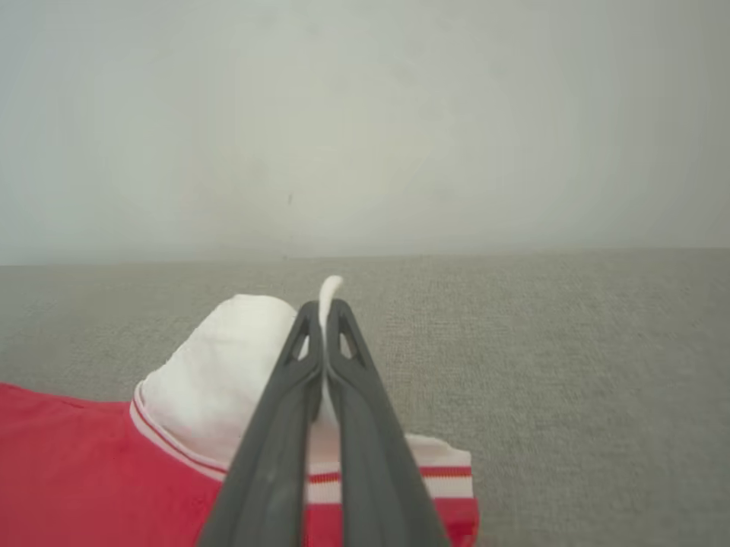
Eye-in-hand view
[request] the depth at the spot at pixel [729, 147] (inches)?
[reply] About 14.0 inches
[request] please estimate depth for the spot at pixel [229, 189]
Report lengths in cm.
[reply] About 45.6 centimetres
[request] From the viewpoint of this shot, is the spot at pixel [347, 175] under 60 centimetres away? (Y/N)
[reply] Y
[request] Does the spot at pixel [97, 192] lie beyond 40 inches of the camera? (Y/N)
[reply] N
